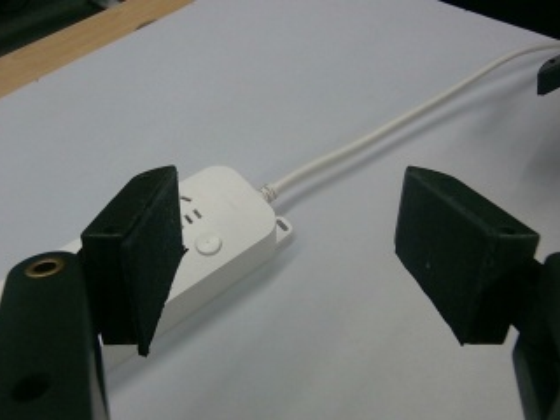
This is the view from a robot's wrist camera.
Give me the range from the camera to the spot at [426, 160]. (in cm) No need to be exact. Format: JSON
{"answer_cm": 31}
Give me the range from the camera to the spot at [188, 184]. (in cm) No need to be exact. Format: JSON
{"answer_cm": 24}
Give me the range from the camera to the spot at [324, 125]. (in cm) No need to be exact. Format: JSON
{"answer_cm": 33}
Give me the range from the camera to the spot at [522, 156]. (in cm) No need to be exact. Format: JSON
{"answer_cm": 31}
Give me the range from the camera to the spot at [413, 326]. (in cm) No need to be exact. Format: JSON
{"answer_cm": 23}
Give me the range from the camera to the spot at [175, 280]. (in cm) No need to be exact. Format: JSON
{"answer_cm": 21}
